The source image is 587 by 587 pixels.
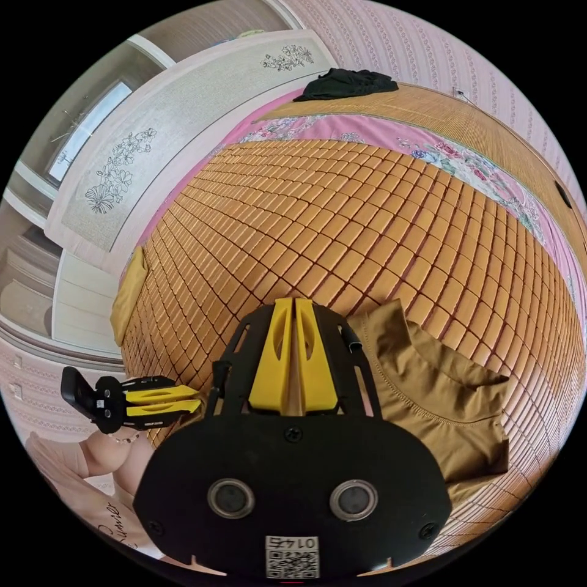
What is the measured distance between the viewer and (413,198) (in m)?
0.185

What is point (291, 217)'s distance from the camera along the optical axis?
0.805 feet

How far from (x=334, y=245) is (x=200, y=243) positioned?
0.285 m

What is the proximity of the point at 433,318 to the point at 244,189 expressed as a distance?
1.327 ft

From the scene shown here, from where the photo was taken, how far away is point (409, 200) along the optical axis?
18.7 centimetres

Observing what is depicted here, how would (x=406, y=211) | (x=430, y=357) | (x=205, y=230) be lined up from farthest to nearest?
(x=205, y=230)
(x=406, y=211)
(x=430, y=357)

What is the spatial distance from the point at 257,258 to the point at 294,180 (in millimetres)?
172

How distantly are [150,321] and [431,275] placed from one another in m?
0.538

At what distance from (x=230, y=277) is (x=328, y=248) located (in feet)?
0.502

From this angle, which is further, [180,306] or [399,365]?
[180,306]

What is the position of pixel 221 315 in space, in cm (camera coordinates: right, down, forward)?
(-10.7, 2.2, 24.2)

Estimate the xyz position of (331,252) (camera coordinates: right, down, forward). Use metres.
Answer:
(0.046, -0.059, 0.206)

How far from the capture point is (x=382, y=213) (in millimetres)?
196

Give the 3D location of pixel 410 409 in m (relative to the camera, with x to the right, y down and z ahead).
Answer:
(0.118, 0.111, 0.129)

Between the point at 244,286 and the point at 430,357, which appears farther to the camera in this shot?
the point at 244,286

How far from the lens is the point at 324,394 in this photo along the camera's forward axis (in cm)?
6.1

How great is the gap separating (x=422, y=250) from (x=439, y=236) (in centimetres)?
3.6

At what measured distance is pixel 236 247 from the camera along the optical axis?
269mm

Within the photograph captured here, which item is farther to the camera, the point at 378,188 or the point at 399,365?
the point at 378,188

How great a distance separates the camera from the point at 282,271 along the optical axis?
0.223 metres

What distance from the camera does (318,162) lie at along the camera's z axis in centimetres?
26.9

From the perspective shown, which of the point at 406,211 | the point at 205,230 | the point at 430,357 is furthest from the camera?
the point at 205,230

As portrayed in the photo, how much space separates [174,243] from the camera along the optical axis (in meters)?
0.384
